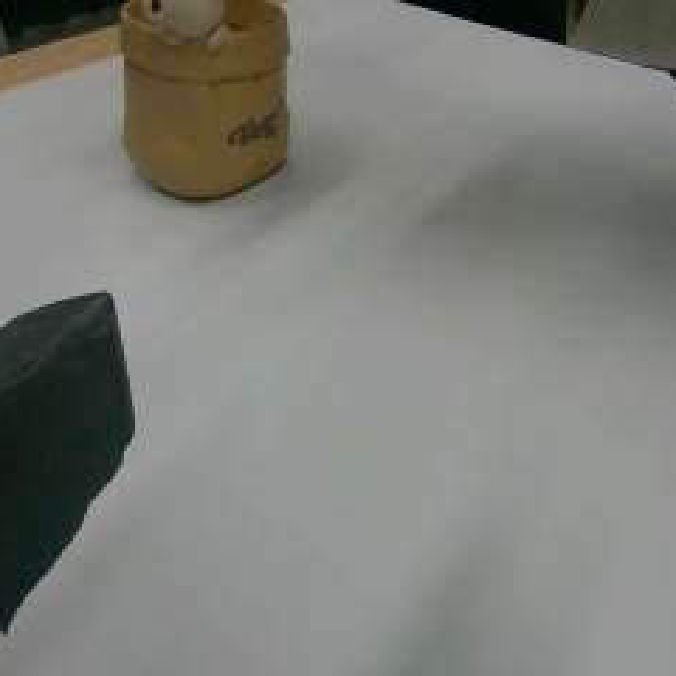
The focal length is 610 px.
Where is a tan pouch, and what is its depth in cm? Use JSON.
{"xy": [204, 116], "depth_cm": 27.7}
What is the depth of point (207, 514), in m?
0.19
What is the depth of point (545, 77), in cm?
48.5
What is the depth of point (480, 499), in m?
0.20
